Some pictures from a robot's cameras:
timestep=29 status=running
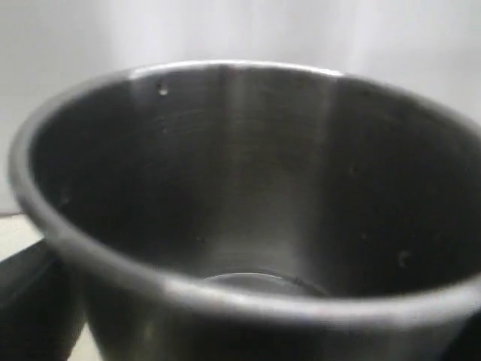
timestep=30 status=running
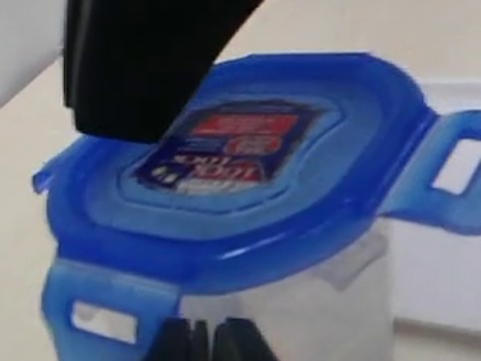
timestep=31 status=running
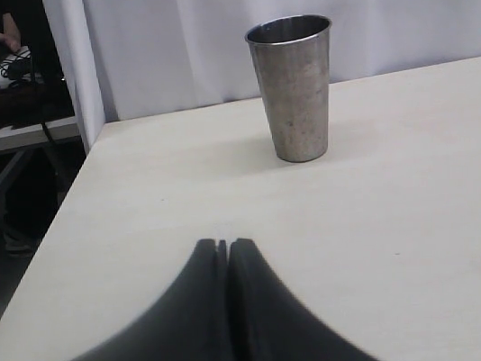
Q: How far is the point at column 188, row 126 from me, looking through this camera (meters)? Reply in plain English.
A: Roughly 0.648 m from the viewpoint.
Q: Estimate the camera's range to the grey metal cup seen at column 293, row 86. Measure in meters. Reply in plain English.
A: Maybe 0.453 m.
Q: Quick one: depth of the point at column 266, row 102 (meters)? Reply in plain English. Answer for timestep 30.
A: Estimated at 0.175 m.
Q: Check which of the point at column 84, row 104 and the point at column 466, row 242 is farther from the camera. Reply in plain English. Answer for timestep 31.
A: The point at column 84, row 104 is farther.
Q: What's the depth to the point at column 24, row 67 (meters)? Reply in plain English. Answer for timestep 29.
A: Around 0.216 m.
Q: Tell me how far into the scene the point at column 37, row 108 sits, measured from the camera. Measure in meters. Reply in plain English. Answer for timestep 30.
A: Around 0.594 m.
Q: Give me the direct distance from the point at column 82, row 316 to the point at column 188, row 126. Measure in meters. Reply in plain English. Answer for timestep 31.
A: Looks like 0.342 m.
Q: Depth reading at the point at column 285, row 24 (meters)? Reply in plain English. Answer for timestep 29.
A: It's roughly 0.246 m from the lens.
